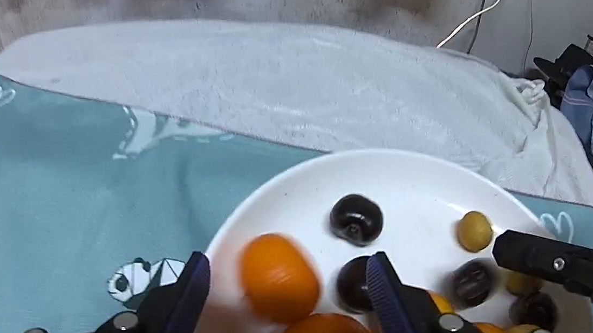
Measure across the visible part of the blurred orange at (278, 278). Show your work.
True span ≈ 3.6 cm
Edges: (243, 296), (310, 263)
Apparent span = √((310 - 243)² + (296 - 263)²) = 75 px
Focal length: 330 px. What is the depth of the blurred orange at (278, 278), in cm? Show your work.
Distance from the camera = focal length · true span / apparent span = 330 · 3.6 / 75 = 15.8 cm
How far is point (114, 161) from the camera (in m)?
0.22
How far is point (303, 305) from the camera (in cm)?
14.4
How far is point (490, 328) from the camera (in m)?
0.13
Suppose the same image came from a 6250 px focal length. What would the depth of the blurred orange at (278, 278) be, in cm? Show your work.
Distance from the camera = focal length · true span / apparent span = 6250 · 3.6 / 75 = 300.0 cm
